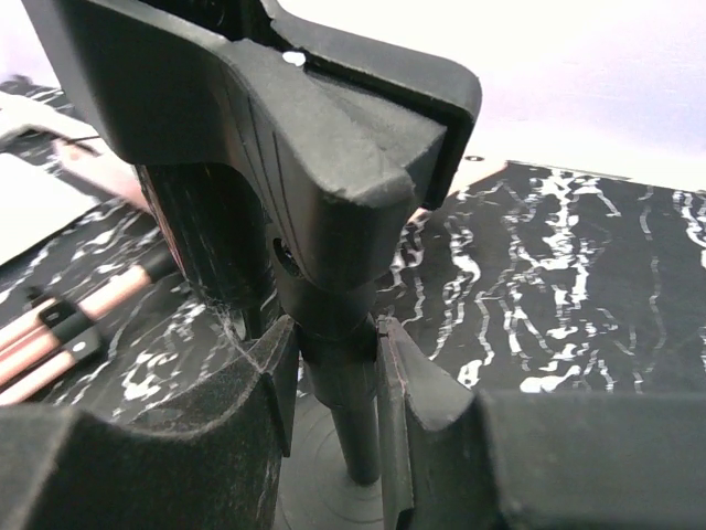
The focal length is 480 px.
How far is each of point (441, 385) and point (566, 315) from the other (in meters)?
0.345

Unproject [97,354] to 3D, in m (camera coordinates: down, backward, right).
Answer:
(0.074, -0.395, -0.210)

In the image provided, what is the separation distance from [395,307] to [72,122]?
501 millimetres

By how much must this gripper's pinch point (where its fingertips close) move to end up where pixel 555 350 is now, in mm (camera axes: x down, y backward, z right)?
(48, -221, 164)

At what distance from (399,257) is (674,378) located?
0.785 feet

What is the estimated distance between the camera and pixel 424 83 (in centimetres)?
9.6

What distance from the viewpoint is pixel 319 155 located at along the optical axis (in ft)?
0.253

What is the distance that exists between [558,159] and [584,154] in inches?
1.07

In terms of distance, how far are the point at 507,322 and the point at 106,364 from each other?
0.329m

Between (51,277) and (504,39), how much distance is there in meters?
0.508

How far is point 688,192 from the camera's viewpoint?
1.609 ft

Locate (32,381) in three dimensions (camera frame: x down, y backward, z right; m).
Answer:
(0.088, -0.364, -0.243)

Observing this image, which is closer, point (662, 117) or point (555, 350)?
point (555, 350)

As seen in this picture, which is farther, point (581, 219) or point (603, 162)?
point (603, 162)

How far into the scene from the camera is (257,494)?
9.0 cm

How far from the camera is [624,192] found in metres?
0.497

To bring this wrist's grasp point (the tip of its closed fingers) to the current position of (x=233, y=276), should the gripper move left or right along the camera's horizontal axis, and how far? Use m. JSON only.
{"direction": "left", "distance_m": 0.033}

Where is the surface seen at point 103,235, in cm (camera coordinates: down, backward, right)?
(-3.0, -49.9, -25.9)

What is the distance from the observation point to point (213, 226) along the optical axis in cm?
14.1

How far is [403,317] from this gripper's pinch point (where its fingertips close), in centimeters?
25.9

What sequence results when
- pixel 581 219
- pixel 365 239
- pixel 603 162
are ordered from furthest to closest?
pixel 603 162 > pixel 581 219 > pixel 365 239

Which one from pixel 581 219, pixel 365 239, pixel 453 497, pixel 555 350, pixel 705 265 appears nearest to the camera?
pixel 453 497

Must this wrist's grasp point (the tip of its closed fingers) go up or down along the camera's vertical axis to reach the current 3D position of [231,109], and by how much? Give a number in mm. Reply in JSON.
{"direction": "up", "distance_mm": 51}

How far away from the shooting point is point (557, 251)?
17.49 inches

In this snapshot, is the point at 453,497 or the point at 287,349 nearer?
the point at 453,497

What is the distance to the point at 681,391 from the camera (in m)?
0.338

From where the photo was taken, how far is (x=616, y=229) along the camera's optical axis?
0.459 meters
